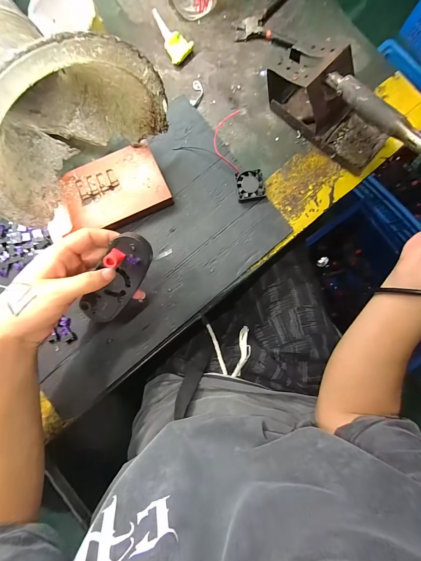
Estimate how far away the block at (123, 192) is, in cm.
35.0
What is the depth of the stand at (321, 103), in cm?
33.3
